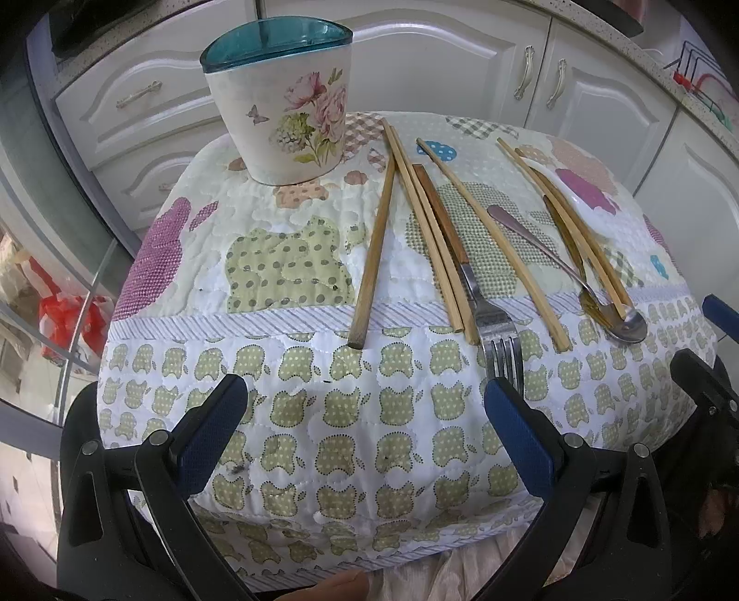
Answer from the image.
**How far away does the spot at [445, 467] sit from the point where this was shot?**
Roughly 11.0 cm from the viewpoint.

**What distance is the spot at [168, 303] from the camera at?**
15.9 cm.

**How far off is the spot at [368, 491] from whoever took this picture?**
Roughly 10.6 cm from the viewpoint.

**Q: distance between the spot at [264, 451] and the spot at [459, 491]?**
Roughly 9.2 cm in a straight line.

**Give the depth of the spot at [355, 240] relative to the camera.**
18.2 cm or so.

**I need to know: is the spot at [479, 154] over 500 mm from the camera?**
no

